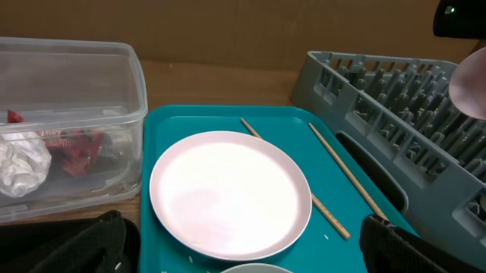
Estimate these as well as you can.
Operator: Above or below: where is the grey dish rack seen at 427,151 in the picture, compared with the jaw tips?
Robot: above
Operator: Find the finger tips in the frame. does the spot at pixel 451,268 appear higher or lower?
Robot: lower
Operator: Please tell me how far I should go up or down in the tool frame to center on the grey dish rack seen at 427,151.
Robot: down 7.2 centimeters
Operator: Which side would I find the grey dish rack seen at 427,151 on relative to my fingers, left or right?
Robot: right
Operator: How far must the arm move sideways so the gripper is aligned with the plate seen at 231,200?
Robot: left 1.3 centimeters
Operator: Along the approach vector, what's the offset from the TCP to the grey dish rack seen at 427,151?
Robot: about 18.5 centimeters
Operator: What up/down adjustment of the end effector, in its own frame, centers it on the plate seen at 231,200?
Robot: down 12.0 centimeters
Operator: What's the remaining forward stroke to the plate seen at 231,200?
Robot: about 15.4 centimeters
